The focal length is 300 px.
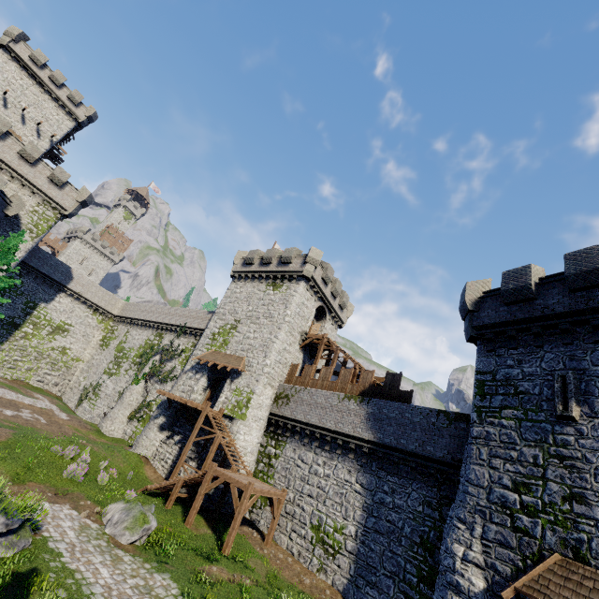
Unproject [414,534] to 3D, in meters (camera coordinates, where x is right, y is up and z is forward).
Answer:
(5.63, -11.56, 14.71)

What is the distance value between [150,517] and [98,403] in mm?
29776

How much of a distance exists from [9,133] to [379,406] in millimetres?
43430

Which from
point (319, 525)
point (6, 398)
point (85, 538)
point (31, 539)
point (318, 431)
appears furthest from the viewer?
point (6, 398)

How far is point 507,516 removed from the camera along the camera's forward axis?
35.9 ft

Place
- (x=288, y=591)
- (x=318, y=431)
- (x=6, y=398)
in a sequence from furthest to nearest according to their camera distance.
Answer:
1. (x=6, y=398)
2. (x=318, y=431)
3. (x=288, y=591)

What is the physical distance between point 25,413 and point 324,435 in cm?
2746

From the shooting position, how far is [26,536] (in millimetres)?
10172

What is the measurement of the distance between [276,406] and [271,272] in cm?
1333

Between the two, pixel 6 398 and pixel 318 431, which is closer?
pixel 318 431

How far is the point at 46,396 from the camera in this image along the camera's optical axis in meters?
36.2

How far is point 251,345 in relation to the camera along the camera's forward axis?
2733cm

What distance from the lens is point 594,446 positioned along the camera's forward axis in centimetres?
1002

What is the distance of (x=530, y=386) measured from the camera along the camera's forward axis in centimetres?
1252

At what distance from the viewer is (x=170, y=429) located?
26.5m

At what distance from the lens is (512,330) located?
13.9m

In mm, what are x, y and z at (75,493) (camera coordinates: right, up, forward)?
(-11583, -10036, 15477)

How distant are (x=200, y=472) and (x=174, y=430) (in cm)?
908

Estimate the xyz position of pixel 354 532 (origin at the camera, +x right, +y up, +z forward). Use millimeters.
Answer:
(3016, -12813, 16500)

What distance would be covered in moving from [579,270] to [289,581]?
19951 millimetres

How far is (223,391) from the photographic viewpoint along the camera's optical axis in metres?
25.5

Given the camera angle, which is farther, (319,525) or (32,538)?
(319,525)

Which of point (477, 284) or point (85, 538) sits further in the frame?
point (477, 284)
